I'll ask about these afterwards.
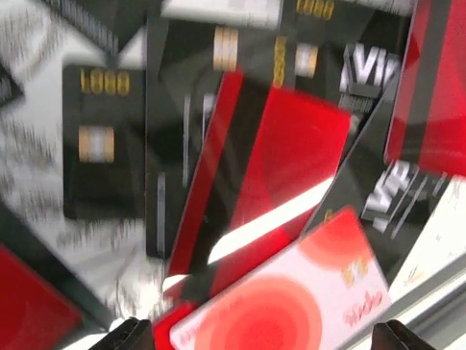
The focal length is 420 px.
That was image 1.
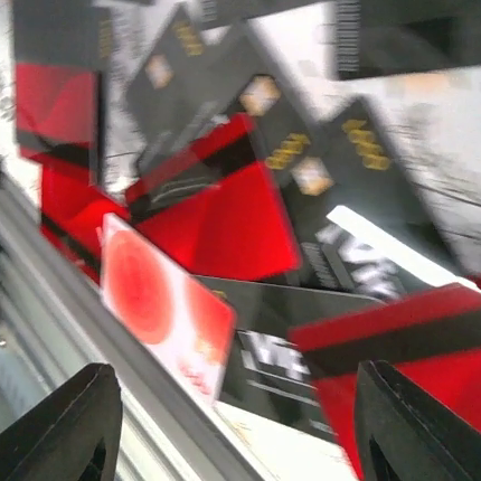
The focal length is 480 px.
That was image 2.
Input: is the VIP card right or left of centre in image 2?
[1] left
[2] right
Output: 2
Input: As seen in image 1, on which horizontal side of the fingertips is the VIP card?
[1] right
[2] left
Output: 2
